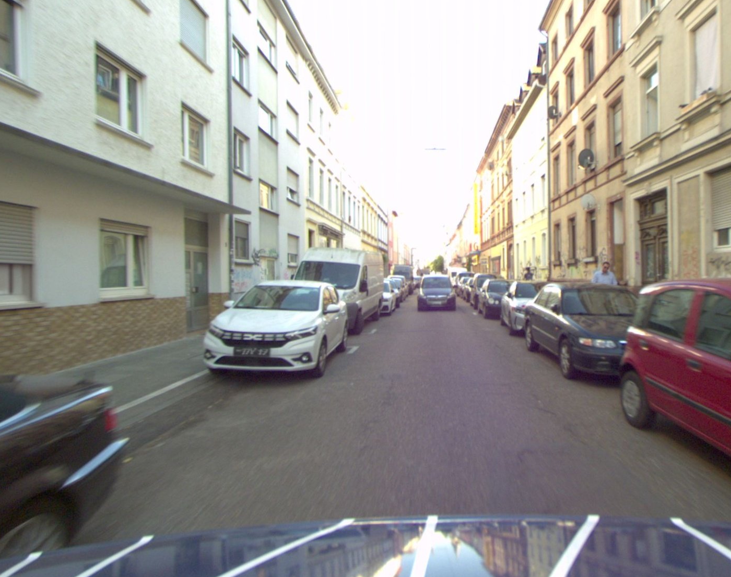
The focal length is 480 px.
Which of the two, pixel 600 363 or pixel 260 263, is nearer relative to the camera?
pixel 600 363

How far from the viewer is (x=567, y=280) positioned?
20401mm

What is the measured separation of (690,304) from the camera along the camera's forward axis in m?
3.69

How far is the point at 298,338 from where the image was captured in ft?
23.7

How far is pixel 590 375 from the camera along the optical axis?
5.99 metres

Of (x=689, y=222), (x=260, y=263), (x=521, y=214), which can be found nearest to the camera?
(x=689, y=222)

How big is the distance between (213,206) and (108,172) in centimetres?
352

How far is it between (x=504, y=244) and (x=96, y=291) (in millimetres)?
34660

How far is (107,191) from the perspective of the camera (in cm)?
908

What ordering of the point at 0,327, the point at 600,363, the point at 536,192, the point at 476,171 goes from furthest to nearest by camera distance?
the point at 476,171, the point at 536,192, the point at 0,327, the point at 600,363

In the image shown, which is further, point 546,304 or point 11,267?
point 546,304

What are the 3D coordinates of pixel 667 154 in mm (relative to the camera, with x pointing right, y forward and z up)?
(7880, 11251, 3490)

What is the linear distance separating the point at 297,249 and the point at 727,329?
18.7 metres

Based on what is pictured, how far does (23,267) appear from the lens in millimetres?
7422

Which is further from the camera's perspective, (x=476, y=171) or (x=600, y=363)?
(x=476, y=171)

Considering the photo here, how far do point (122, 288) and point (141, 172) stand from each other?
2321 millimetres

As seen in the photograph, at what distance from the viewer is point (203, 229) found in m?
13.3

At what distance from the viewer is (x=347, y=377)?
325 inches

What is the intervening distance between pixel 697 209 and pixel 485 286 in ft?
29.0

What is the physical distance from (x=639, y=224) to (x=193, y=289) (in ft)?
41.7

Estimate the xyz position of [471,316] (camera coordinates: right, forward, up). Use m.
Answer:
(4.21, 17.98, -1.10)

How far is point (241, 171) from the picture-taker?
15558 millimetres

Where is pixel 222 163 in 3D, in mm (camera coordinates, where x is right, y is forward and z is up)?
(-3734, 13555, 3397)
